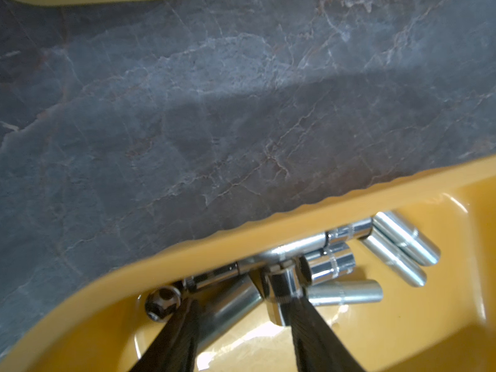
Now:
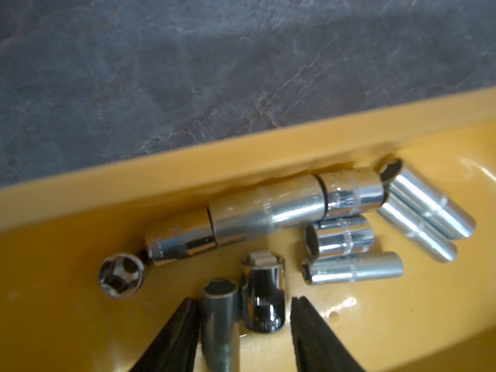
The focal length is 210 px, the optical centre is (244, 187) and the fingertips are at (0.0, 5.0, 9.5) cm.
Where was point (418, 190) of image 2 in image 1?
[395, 224]
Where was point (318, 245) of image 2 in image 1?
[311, 274]
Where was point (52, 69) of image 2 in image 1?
[92, 129]
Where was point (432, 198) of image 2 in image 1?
[406, 230]
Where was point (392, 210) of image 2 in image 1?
[375, 241]
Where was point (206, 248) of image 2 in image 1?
[230, 274]
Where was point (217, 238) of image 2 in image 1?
[239, 267]
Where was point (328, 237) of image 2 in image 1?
[318, 265]
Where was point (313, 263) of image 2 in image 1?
[308, 287]
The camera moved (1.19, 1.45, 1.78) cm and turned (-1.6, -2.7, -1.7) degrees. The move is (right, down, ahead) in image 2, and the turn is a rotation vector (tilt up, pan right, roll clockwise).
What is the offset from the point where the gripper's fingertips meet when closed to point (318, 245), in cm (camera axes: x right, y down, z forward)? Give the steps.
Same point in image 1: (311, 274)
Lens distortion: small, but non-square pixels can throw off triangulation
Depth by eye ≈ 9.0 cm
Right of the camera ≈ 3.2 cm
Down from the camera ≈ 2.3 cm
Offset = (right, down, depth) - fingertips = (3.2, 2.3, 9.0) - (0.0, 5.0, 9.5) = (3.2, -2.7, -0.5) cm
Would the fingertips close on that exact spot? no
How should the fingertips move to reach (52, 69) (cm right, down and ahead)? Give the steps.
Same point in image 1: (92, 129)
Lens distortion: small
Corrected for the turn = (92, 129) rotated by (1.6, 2.7, 1.7) degrees = (107, 120)
Shift in x = 107 - 52 = 55 px
Pixels from centre = 107 - 244 = -137 px
Depth = (focal length * move right - pixels from centre * move ahead) / shift = (210 * 1.19 - (-137) * 1.78) / 55 = (249.9 - (-243.86)) / 55 = 493.76 / 55 = 9.0 cm
Right of the camera ≈ -8.3 cm
Down from the camera ≈ -4.8 cm
Offset = (right, down, depth) - fingertips = (-8.3, -4.8, 9.0) - (0.0, 5.0, 9.5) = (-8.3, -9.8, -0.5) cm
Would the fingertips close on that exact spot? no
